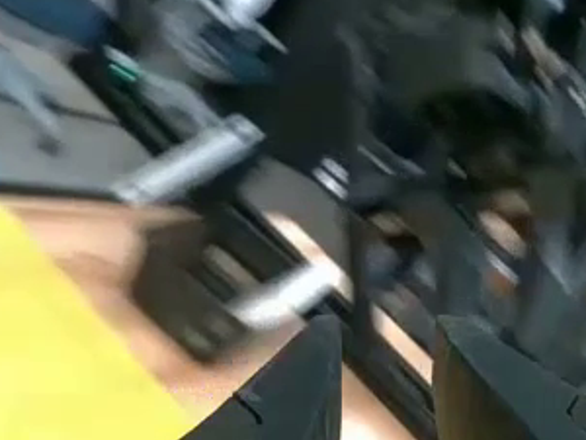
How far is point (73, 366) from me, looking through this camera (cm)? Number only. 37.9
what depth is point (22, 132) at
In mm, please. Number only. 2458
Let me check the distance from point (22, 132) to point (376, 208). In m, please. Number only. 2.377
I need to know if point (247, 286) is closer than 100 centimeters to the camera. Yes.
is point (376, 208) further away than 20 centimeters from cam Yes.
